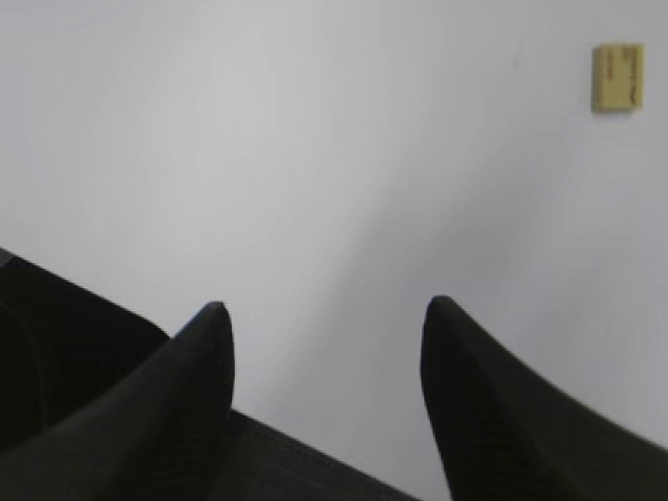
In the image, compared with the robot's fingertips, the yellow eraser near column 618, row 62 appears higher.
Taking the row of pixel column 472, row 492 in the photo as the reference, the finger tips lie above it.
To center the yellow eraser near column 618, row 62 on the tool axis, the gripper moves 14.4 cm to the right and 4.4 cm up.
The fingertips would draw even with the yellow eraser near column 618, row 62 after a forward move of 16.2 cm.
